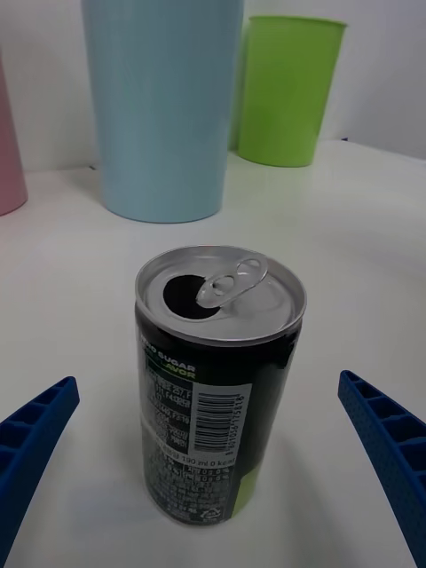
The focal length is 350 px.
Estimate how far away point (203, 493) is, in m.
0.13
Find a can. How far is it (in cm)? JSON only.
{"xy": [215, 350], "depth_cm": 8.9}
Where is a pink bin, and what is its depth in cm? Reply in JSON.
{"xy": [12, 184], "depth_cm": 38.8}
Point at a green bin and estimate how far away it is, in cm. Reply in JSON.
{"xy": [288, 74], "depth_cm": 56.7}
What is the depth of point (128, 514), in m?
0.14
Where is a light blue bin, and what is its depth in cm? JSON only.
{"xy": [161, 91], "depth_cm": 32.2}
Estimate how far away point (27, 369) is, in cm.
20.6
